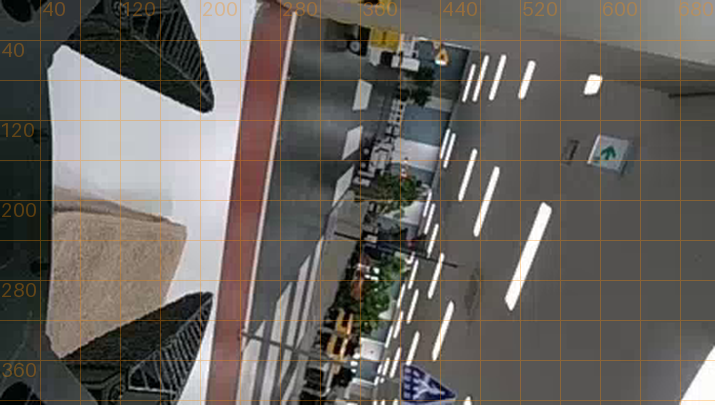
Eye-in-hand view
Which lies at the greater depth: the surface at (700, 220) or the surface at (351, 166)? The surface at (351, 166).
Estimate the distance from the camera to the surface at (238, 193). 9.2 feet.
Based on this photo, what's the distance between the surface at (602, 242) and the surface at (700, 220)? 2.8 feet.
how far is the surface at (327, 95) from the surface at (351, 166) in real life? 12.0 feet.
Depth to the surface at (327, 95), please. 15.1 feet.
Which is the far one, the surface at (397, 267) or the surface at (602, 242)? The surface at (397, 267).
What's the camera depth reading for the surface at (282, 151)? 11.5 feet.
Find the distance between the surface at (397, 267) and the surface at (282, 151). 28.6 feet.
